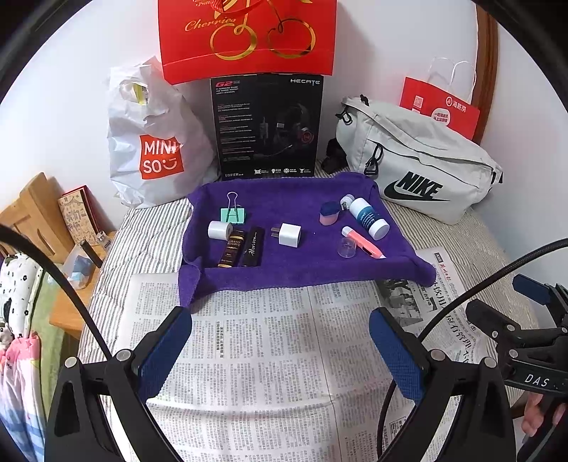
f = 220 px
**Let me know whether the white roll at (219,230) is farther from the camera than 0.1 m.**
Yep

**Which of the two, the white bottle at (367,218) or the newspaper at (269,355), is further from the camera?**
The white bottle

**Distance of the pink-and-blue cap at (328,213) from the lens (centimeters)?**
34 cm

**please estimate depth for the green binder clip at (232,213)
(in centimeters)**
36 cm

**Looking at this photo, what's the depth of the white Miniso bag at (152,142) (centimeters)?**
30 cm

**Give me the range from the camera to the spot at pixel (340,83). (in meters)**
0.39 m

